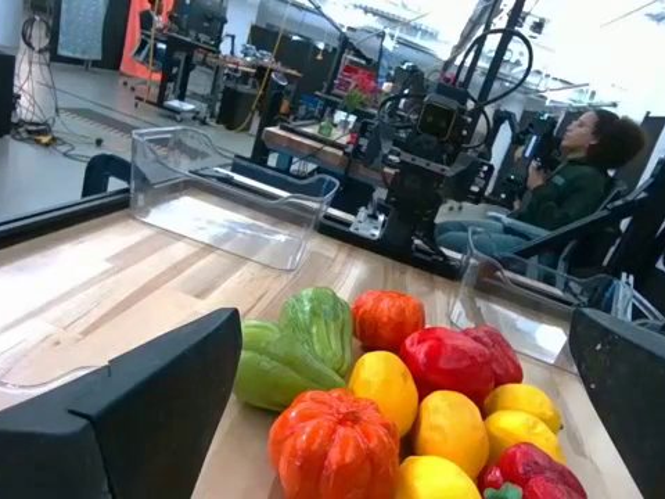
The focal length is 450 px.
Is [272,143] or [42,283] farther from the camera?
[272,143]

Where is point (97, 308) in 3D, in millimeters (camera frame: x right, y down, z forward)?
(-204, 52, 408)

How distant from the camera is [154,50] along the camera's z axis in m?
5.06

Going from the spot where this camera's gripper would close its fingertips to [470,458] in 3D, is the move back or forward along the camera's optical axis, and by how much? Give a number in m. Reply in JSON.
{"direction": "forward", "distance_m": 0.194}

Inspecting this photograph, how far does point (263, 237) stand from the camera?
624 mm

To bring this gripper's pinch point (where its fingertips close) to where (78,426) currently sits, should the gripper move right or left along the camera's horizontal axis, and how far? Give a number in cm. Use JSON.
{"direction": "left", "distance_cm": 5.1}

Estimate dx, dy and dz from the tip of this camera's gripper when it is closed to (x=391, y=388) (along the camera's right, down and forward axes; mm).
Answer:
(26, 86, 230)

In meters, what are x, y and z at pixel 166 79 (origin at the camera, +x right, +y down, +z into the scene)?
(-1.832, -1.892, 5.160)

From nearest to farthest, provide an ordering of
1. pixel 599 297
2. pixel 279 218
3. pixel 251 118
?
pixel 279 218 < pixel 599 297 < pixel 251 118

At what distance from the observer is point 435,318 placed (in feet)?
1.95

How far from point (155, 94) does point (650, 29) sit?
5.21 meters

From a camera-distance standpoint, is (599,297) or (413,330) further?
(599,297)

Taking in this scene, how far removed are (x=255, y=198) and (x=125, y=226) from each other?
0.17 metres

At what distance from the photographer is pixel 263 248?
611 mm

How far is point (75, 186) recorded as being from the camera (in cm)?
295.2

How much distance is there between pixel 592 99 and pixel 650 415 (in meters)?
5.18

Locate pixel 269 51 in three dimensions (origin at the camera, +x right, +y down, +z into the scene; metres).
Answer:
(-0.675, -2.149, 4.955)

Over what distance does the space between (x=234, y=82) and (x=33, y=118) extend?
2.11m

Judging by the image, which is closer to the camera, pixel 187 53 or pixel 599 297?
pixel 599 297

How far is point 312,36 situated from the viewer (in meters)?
4.82

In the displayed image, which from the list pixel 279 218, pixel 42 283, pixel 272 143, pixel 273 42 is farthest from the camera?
pixel 273 42

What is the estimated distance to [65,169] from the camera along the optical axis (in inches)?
124.88

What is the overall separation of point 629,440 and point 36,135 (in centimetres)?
420.6

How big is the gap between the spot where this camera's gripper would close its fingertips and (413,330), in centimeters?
33.4

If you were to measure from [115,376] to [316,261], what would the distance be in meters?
0.58

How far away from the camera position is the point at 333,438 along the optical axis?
10.37 inches

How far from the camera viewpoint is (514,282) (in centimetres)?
77.2
